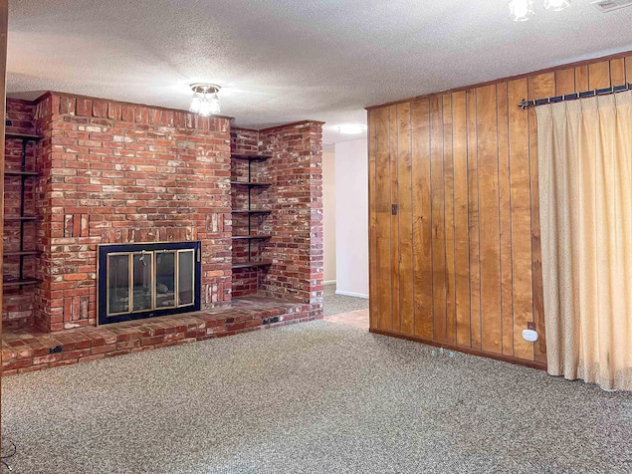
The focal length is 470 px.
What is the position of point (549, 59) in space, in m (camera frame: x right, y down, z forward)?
(1.61, -1.22, 3.23)

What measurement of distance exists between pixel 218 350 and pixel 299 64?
245cm

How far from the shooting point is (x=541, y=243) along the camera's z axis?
3.40 metres

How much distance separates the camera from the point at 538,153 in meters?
3.41

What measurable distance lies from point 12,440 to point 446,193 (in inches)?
136

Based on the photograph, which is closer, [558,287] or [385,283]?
[558,287]

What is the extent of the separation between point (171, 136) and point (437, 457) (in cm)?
384

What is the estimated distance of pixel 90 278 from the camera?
13.9 feet

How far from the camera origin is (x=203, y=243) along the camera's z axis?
4.97 meters

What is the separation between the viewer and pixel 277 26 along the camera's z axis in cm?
265

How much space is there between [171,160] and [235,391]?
2.62 m

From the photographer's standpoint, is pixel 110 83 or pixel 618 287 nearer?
pixel 618 287

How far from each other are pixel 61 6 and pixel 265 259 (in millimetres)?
3884

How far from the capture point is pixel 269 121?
5.40 m

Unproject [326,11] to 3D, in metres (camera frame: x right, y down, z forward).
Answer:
(0.06, -1.18, 2.45)

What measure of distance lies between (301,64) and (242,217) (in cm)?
292

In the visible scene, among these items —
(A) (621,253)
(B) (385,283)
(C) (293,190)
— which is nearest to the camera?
(A) (621,253)

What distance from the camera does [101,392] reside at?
308cm

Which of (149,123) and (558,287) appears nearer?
(558,287)

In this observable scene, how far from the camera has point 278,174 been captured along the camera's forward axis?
5.77 m

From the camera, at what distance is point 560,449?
2.26 metres

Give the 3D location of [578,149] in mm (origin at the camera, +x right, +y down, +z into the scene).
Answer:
(1811, -601, 3232)

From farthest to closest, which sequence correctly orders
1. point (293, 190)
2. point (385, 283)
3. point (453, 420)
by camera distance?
1. point (293, 190)
2. point (385, 283)
3. point (453, 420)
